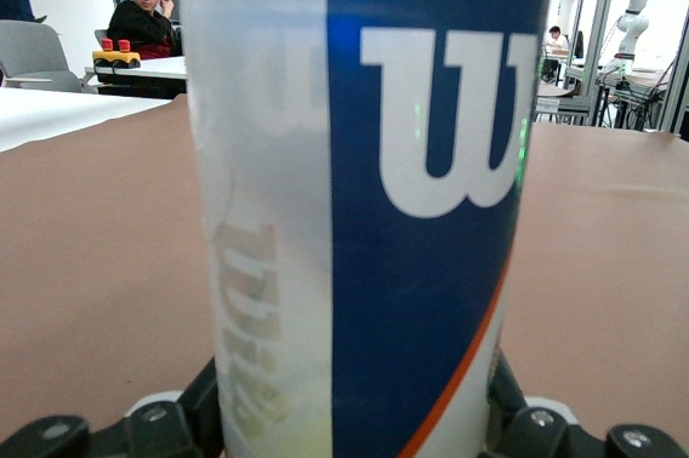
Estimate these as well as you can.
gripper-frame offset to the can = Right by 0.6 centimeters, then up by 7.1 centimeters, then back by 8.6 centimeters.
